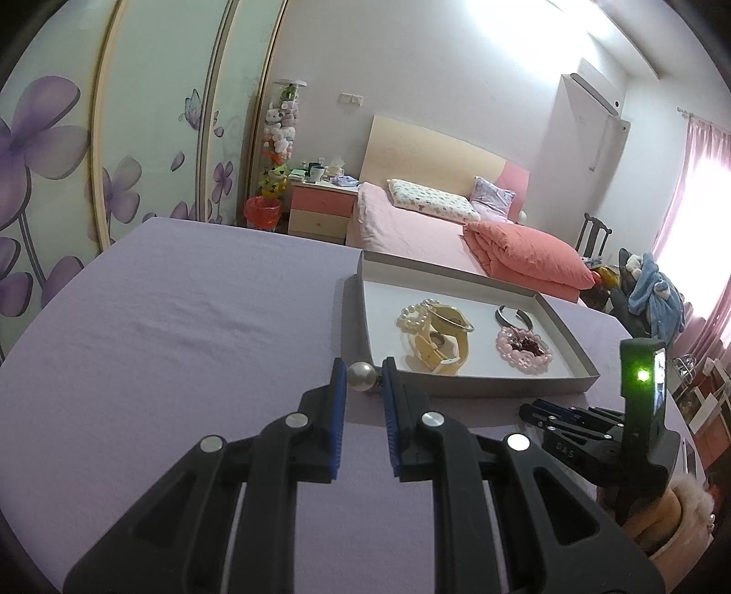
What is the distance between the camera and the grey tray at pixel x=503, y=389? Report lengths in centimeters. About 24.3 cm
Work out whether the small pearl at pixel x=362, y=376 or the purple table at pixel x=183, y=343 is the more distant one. The purple table
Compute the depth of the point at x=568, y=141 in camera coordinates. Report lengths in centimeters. About 186.9 cm
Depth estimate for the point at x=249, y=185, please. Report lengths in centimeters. About 195.9 cm
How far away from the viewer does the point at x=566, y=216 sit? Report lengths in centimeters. About 232.0 cm
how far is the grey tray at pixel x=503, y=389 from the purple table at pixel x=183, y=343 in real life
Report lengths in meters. About 0.310 m
